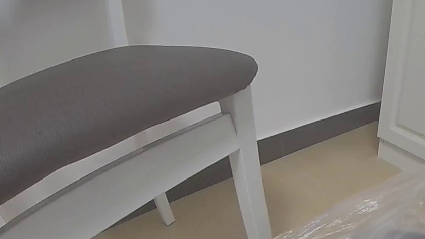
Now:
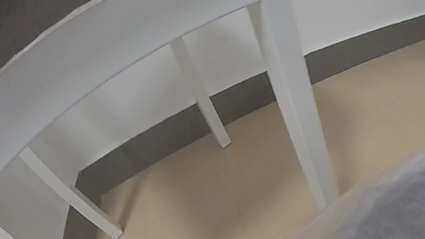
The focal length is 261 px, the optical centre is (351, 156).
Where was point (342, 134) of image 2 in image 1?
[276, 218]
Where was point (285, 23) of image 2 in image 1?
[252, 160]
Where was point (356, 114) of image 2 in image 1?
[288, 200]
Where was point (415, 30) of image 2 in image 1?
[340, 124]
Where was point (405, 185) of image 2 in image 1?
out of view
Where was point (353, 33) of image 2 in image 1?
[287, 127]
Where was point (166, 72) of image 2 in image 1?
[121, 150]
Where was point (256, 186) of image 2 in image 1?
out of view
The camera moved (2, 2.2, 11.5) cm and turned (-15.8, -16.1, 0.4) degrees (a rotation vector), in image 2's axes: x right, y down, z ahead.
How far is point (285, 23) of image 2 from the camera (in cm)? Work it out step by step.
In image 1: (252, 160)
Lens distortion: too large to triangulate
Estimated depth ≈ 17.6 cm
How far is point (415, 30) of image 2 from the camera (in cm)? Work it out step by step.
In image 1: (340, 124)
Lens distortion: too large to triangulate
Estimated depth ≈ 82.2 cm
